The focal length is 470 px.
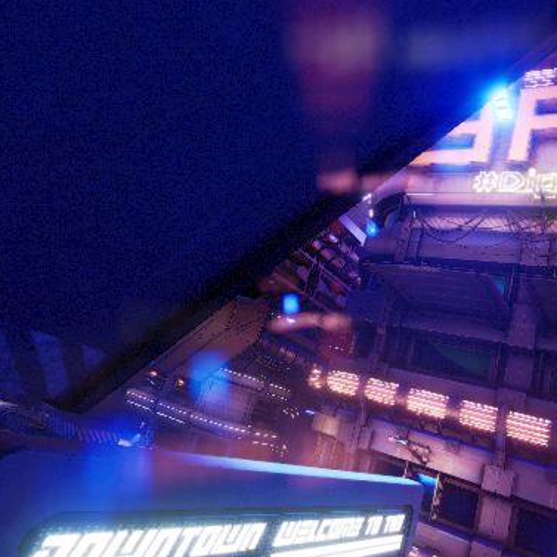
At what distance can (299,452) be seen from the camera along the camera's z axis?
5260cm

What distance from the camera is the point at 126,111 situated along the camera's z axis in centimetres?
260

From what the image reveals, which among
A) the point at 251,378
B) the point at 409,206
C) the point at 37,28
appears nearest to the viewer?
the point at 37,28

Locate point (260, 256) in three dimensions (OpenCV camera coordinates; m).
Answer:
(-0.12, -0.18, 3.75)

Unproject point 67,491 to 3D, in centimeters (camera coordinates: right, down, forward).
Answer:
(-94, 96, 232)

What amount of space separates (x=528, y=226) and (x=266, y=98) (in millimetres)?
16534

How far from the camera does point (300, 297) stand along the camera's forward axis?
94.9 feet

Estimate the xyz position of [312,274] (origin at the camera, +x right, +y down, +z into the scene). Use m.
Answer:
(2.33, -0.33, 30.54)

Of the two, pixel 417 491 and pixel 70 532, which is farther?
pixel 417 491

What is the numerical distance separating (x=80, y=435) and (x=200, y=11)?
2787 centimetres

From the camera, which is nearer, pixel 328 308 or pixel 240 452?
pixel 328 308

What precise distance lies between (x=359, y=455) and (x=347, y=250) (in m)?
15.9

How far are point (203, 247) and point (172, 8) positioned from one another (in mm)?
1624

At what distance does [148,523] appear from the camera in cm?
272

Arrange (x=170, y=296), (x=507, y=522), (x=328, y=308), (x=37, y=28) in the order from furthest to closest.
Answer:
(x=328, y=308) > (x=507, y=522) > (x=170, y=296) > (x=37, y=28)

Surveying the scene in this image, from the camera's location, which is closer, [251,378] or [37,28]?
[37,28]

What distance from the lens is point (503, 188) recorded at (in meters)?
16.7

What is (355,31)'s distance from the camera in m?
2.63

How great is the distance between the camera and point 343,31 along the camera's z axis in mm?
2608

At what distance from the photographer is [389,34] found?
270 cm

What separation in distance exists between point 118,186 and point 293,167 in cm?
110

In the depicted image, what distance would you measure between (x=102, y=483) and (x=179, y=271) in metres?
1.57

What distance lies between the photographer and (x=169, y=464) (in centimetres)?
276
